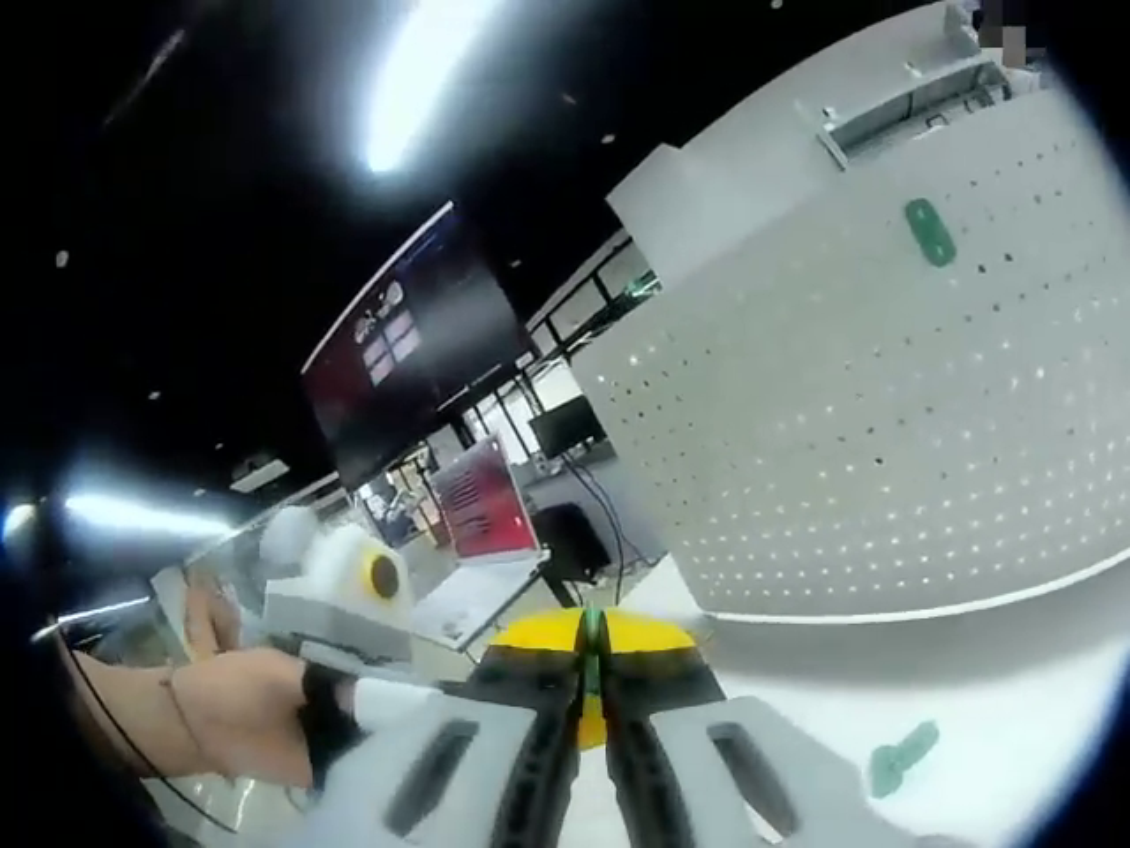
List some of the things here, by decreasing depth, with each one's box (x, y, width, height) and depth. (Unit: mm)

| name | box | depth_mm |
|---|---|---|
| black computer monitor | [530, 396, 76, 62] | 3030 |
| black chair | [531, 504, 80, 104] | 2514 |
| laptop | [411, 436, 138, 216] | 741 |
| large black television | [302, 203, 226, 285] | 607 |

